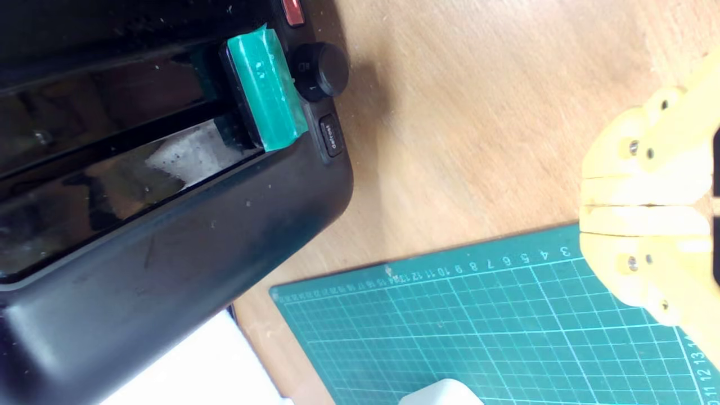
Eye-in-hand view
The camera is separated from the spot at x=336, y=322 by 0.45 meters.
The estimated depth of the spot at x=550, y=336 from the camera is 0.30 meters.
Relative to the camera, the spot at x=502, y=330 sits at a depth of 0.32 meters.
